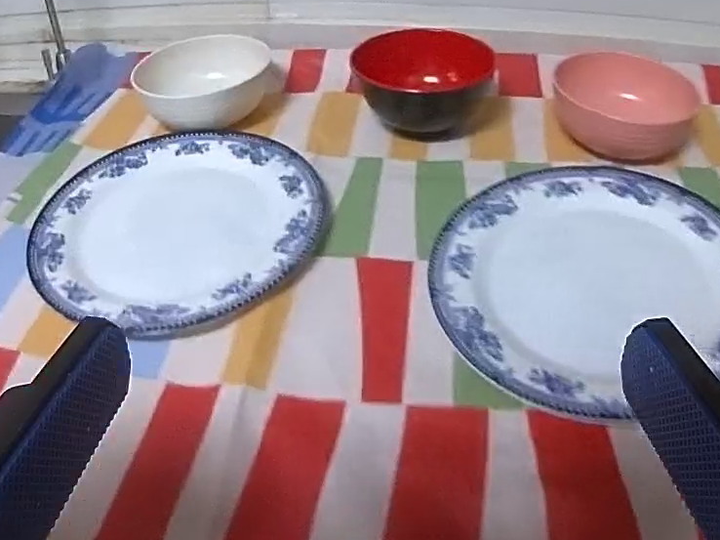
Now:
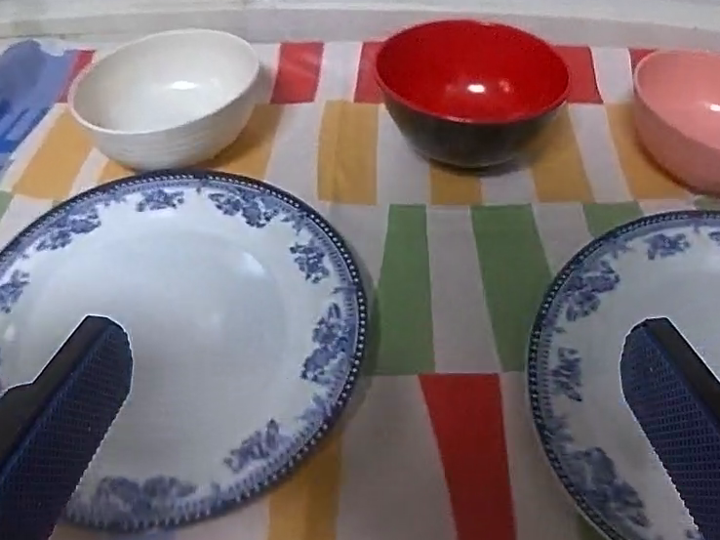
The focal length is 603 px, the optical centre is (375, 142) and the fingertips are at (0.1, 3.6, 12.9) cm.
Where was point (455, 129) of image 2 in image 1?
[406, 101]
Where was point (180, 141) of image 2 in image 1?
[208, 106]
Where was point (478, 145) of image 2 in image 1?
[426, 116]
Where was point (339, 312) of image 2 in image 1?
[306, 214]
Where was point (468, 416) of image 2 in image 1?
[386, 283]
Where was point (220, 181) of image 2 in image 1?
[237, 136]
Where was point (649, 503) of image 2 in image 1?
[507, 346]
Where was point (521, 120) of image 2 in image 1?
[455, 91]
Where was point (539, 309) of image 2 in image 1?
[448, 220]
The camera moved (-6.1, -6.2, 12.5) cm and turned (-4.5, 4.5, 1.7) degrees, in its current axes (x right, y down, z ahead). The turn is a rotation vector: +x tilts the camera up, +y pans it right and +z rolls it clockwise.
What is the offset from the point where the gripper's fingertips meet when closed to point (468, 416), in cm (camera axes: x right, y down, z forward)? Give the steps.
Same point in image 1: (386, 283)
Lens distortion: too large to triangulate
Depth ≈ 24.1 cm
Right of the camera ≈ 4.0 cm
Down from the camera ≈ 11.9 cm
Offset = (right, down, depth) - fingertips = (4.0, 11.9, 24.1) - (0.1, 3.6, 12.9) = (3.9, 8.3, 11.2) cm
If I closed now, would that point be between the fingertips? no
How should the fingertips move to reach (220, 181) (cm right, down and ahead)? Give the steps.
Same point in image 1: (237, 136)
Lens distortion: small
With the camera's turn undone = (237, 136) rotated by (4.5, -4.5, -1.7) degrees = (185, 93)
Shift in y = 93 - 181 = -88 px
Pixels from centre = 93 - 142 = -49 px
Depth = (focal length * move down - pixels from centre * move ahead) / shift = (603 * (-6.2) - (-49) * 12.5) / (-88) = (-3738.6 - (-612.5)) / (-88) = -3126.1 / (-88) = 35.5 cm
Right of the camera ≈ -9.4 cm
Down from the camera ≈ 2.3 cm
Offset = (right, down, depth) - fingertips = (-9.4, 2.3, 35.5) - (0.1, 3.6, 12.9) = (-9.5, -1.3, 22.6) cm
If I closed now, would that point be between the fingertips? no
